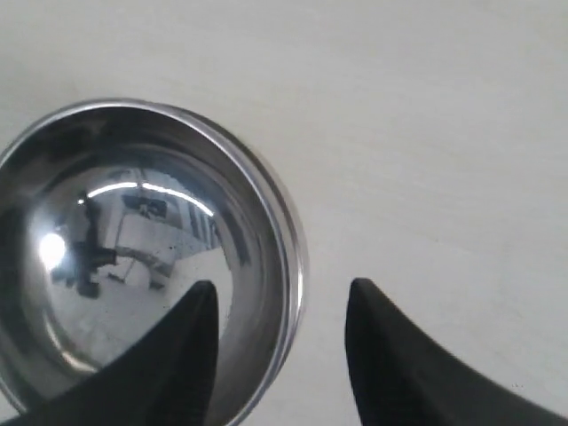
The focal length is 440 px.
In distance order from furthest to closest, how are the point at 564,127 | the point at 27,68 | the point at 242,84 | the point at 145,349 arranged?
the point at 27,68, the point at 242,84, the point at 564,127, the point at 145,349

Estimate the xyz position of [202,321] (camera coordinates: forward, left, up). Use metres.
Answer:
(0.096, 0.018, -0.028)

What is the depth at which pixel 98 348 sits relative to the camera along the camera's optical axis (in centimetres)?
21.2

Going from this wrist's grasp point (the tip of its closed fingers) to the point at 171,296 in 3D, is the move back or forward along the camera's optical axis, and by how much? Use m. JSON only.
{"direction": "forward", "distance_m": 0.093}

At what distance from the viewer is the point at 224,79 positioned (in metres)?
0.240

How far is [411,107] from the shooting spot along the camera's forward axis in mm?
217

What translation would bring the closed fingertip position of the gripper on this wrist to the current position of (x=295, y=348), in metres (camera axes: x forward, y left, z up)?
(0.114, -0.007, -0.050)

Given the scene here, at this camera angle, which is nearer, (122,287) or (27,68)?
(122,287)

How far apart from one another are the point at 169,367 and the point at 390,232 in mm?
164

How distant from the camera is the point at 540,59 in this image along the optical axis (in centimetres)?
20.3

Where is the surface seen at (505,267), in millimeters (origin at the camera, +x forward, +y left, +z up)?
(209, -105, -34)

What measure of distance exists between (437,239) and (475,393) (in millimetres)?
156

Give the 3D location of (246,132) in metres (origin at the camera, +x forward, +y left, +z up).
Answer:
(0.238, 0.020, 0.034)

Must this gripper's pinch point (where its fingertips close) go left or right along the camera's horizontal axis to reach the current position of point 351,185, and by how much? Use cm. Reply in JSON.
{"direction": "right", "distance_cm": 3.6}

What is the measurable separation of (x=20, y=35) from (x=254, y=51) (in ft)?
0.498

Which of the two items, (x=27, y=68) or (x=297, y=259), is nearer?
(x=297, y=259)

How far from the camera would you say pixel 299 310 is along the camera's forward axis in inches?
9.09

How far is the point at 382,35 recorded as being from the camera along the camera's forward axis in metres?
0.220

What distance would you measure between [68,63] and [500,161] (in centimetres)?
24.6

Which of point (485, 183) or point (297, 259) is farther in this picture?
point (297, 259)

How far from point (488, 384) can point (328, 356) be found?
0.168 metres

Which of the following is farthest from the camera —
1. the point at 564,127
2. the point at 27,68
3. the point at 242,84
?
the point at 27,68

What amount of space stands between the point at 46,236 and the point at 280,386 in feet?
0.462

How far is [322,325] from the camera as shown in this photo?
0.230 metres

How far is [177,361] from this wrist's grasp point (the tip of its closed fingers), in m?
0.046

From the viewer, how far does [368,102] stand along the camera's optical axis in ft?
0.729

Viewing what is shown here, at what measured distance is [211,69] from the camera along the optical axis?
0.242 m
